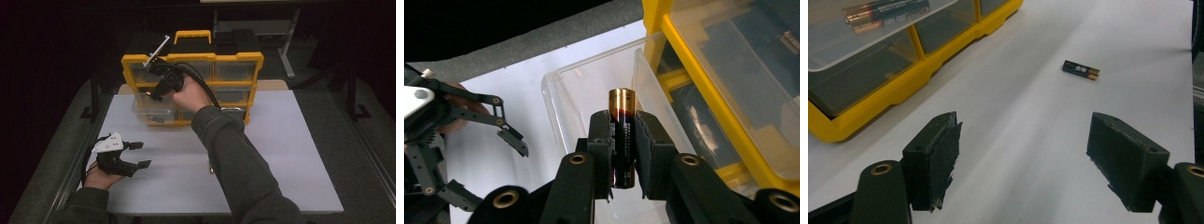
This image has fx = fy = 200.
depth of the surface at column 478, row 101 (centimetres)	21.3
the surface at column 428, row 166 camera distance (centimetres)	19.2
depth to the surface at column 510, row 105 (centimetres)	36.2
